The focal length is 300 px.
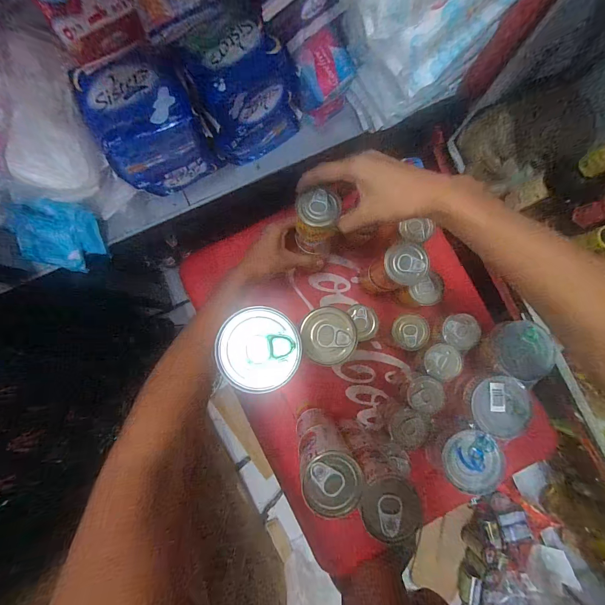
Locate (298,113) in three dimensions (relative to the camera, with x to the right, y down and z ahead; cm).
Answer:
(-0.6, -26.8, 43.0)

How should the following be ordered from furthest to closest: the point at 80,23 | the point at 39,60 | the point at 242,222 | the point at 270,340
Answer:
the point at 242,222 > the point at 39,60 > the point at 80,23 > the point at 270,340

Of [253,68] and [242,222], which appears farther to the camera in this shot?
[242,222]

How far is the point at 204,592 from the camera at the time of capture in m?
0.506

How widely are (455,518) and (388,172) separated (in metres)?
1.078

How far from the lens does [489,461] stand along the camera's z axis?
413 millimetres

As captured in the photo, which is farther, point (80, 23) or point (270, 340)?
point (80, 23)

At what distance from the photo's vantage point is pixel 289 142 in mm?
470

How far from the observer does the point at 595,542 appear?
2.505 feet

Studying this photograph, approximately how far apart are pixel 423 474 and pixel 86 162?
2.071 ft

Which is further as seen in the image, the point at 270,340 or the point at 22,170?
the point at 22,170

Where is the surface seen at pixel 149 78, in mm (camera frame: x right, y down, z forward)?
(-154, -225, 305)

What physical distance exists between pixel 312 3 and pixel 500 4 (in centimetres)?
20.3

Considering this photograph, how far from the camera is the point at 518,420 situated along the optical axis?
1.393 feet

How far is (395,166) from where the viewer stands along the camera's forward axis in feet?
0.934

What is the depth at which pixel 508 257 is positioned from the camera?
0.236 m

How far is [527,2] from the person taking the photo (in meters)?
0.329

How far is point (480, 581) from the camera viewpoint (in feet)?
2.818

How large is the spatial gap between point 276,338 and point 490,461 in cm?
40.1

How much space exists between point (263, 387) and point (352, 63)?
1.356 feet

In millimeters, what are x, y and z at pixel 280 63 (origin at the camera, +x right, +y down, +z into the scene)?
(-25, -264, 335)

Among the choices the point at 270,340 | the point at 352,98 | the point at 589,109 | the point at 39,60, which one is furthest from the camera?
the point at 589,109

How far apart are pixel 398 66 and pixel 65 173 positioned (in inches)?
14.10
